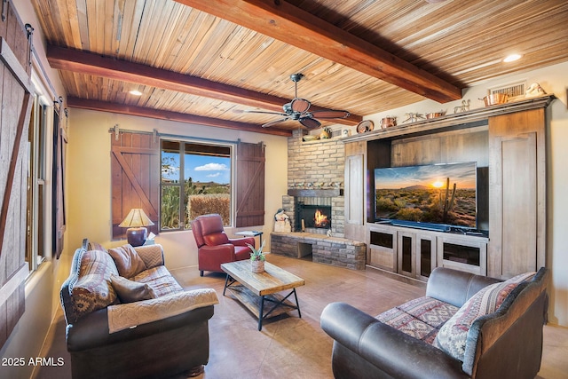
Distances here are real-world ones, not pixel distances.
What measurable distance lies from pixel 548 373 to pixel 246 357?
2.42 meters

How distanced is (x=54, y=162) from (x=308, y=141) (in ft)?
14.4

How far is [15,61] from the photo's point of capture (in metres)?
1.41

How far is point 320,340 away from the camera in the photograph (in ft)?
8.41

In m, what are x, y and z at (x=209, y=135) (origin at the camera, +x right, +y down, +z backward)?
(-1.49, -1.09, -5.40)

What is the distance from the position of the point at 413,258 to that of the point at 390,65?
9.46ft

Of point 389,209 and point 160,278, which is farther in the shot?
point 389,209

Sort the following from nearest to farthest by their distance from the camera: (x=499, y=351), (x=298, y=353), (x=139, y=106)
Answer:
1. (x=499, y=351)
2. (x=298, y=353)
3. (x=139, y=106)

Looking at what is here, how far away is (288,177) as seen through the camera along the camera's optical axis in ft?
21.0

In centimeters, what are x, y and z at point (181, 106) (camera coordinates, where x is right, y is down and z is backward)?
(-170, -138, -445)

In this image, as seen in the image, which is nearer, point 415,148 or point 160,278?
point 160,278

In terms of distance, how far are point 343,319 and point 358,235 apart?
3.29m

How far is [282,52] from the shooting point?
270 centimetres

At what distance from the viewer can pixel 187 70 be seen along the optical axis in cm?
310

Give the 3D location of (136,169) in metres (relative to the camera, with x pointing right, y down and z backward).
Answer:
(-2.55, -0.34, -4.64)

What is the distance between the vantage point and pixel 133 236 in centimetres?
393

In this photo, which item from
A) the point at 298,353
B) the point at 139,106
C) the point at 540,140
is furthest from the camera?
the point at 139,106

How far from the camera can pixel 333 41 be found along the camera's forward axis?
2.21 m

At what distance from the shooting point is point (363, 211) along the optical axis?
4.83 metres

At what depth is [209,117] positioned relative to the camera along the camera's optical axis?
5.16 m

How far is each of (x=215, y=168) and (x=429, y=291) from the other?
4390 mm

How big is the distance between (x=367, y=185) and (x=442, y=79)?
2.00 metres

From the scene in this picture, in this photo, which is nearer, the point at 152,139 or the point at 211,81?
the point at 211,81
